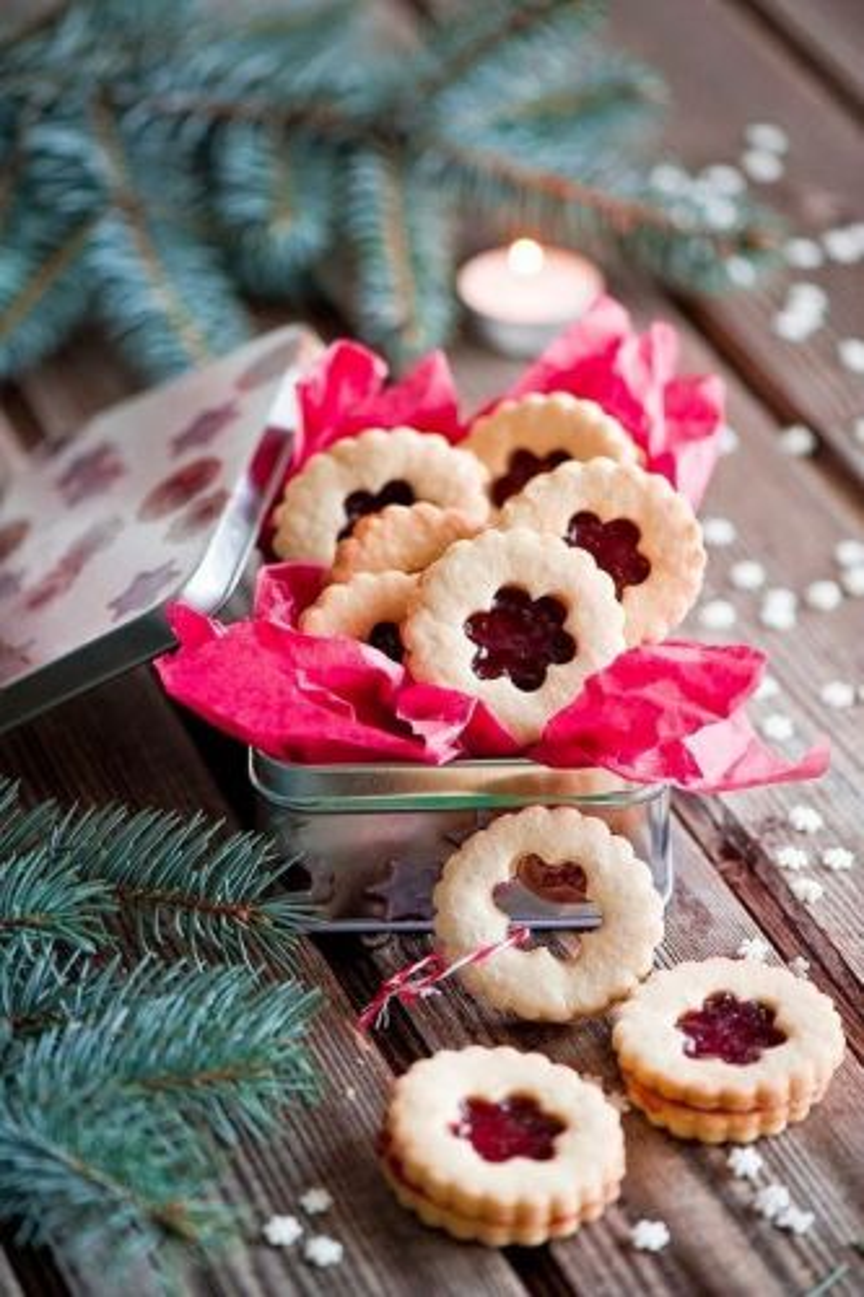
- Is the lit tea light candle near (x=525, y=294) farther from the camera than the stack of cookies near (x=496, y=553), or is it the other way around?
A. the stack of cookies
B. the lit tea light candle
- B
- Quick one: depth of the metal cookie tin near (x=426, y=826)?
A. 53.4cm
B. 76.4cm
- B
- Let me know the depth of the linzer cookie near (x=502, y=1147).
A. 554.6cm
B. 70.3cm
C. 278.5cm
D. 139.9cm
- B
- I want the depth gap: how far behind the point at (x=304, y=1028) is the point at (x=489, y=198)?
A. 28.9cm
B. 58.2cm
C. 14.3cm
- A
